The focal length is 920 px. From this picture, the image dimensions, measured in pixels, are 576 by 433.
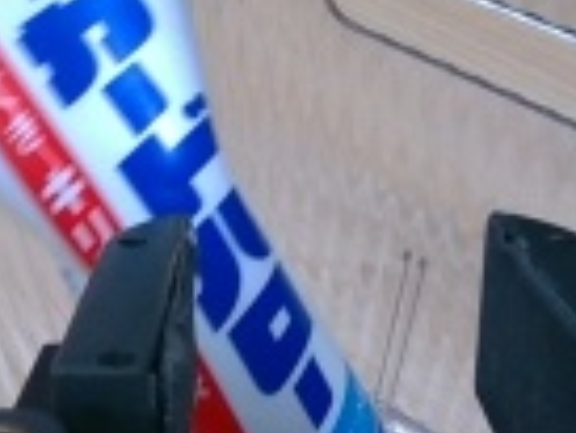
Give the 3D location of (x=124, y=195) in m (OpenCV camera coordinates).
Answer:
(-0.019, -0.002, 0.106)

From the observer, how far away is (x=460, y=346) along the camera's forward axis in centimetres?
19.0

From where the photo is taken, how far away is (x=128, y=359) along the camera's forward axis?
0.071 meters

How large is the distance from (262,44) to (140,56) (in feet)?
0.173

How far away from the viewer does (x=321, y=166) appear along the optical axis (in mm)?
181

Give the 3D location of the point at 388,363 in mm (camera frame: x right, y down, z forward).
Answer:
(22, 33, 204)

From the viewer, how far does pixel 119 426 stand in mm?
70

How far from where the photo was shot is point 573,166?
5.79 inches

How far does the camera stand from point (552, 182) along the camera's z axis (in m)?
0.152

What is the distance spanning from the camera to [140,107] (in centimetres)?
11.9

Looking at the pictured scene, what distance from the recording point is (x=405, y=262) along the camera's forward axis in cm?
18.4
